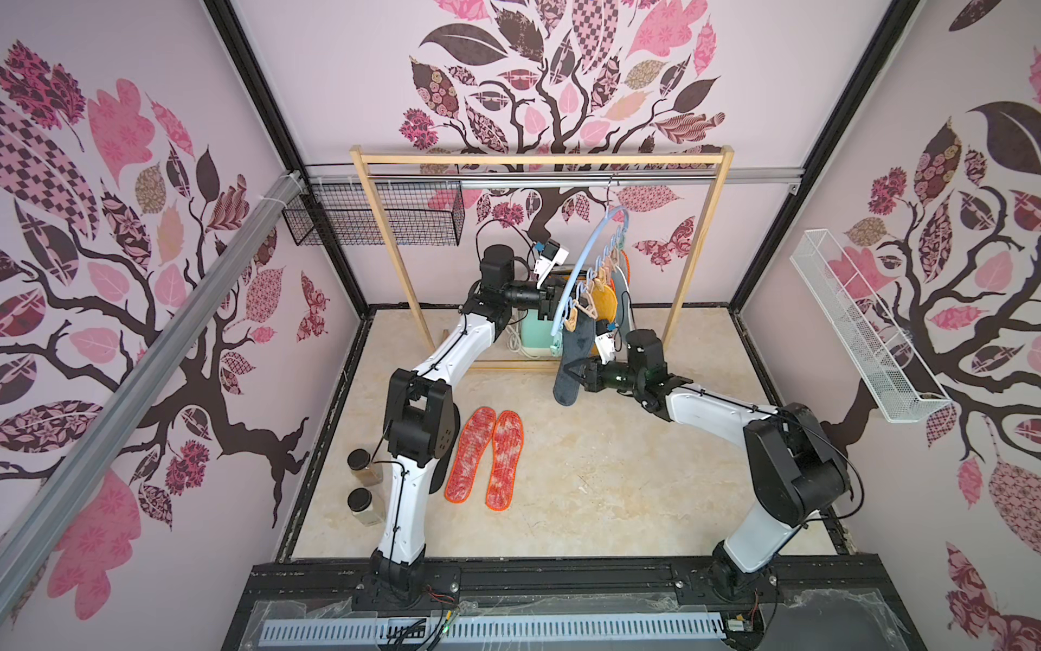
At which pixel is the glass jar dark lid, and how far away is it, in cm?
(367, 472), 82.3 cm
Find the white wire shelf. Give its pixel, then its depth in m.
(896, 375), 0.682 m
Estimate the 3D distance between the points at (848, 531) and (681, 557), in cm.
38.7
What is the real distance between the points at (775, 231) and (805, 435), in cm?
75.3
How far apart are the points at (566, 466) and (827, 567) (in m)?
0.55
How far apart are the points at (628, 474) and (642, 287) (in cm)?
51.9
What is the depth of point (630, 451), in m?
0.95
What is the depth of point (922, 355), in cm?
68.7
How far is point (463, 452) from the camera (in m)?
0.93
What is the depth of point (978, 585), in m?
0.61
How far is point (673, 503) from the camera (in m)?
0.86
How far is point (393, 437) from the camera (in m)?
0.59
